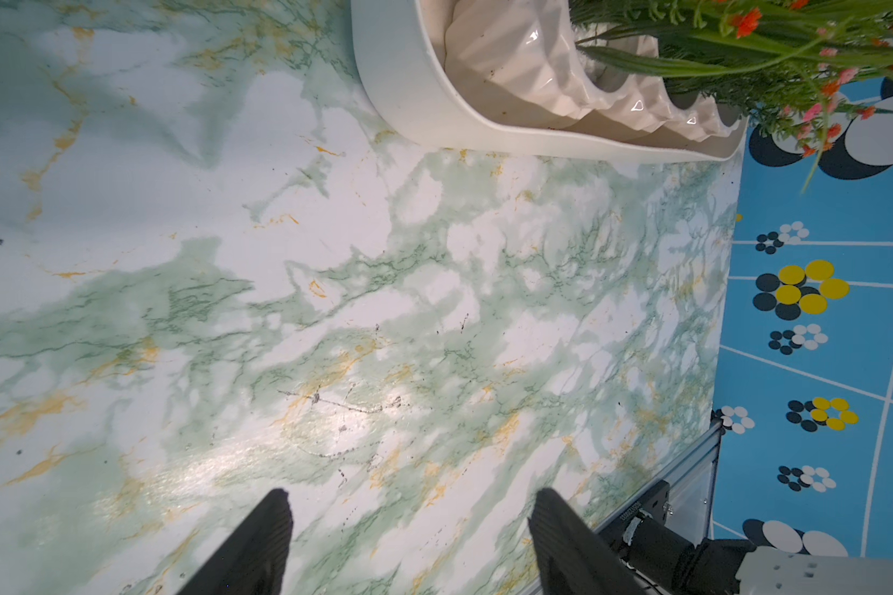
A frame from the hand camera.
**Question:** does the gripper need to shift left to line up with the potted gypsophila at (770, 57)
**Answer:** No

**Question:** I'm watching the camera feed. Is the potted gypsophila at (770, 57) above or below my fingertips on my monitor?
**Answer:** Above

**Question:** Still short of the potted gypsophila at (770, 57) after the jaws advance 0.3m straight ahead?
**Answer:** No

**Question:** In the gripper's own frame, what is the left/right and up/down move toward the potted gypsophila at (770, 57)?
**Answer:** Right 0.193m, up 0.111m

